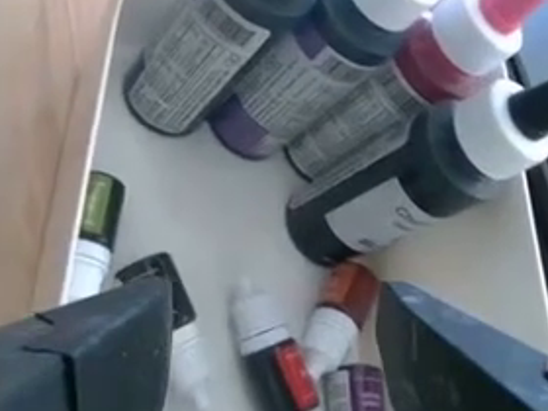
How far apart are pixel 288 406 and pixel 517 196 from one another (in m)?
0.100

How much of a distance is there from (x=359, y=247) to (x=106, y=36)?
11.7 cm

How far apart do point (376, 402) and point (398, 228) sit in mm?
61

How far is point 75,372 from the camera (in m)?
0.064

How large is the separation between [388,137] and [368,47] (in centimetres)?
3.3

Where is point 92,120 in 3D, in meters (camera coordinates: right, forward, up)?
(-0.046, 0.158, 0.022)

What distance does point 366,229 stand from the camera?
8.89 inches

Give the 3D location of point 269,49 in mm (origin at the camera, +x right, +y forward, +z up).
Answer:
(-2, 200, 49)

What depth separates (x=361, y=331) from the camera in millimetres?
240

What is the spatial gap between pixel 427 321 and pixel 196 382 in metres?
0.134

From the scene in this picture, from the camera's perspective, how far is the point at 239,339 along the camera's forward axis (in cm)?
21.6

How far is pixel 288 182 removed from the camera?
26.0cm

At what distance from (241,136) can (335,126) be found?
0.117ft

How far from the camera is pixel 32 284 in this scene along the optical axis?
0.190 metres

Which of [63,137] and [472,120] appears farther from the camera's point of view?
[63,137]

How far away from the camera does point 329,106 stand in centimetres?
22.5

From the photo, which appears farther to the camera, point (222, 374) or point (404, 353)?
point (222, 374)

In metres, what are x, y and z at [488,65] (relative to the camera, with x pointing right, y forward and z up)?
(0.068, 0.205, 0.045)

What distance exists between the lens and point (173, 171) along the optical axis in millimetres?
232

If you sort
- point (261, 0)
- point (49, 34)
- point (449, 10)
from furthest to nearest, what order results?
point (49, 34) > point (449, 10) > point (261, 0)

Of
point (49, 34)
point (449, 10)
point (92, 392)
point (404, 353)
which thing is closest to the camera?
point (92, 392)

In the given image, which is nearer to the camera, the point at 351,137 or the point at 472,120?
the point at 472,120

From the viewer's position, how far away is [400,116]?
0.736 feet
